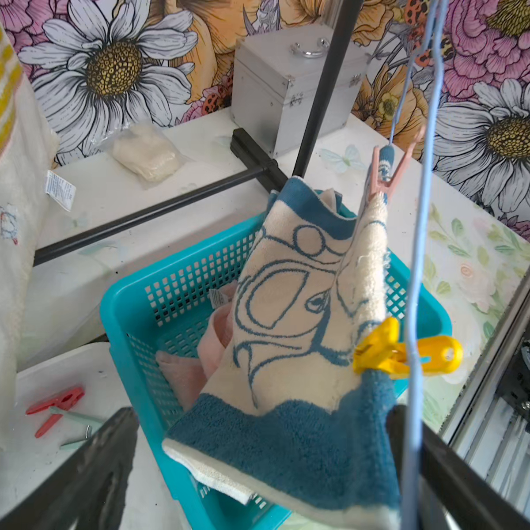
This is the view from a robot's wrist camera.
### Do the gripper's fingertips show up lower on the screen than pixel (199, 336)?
Yes.

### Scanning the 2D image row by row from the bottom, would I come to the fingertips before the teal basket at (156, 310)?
Yes.

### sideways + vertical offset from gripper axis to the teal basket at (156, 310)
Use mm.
Go 140 millimeters left and 140 millimeters down.

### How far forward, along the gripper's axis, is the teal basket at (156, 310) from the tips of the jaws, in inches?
About 10 inches.

